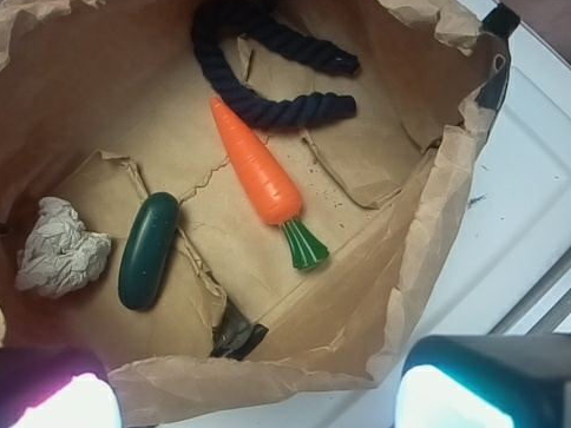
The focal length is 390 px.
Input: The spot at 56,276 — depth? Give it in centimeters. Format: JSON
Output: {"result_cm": 20.5}
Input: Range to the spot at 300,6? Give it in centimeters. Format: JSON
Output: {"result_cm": 25.5}
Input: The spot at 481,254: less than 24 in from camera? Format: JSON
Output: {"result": true}
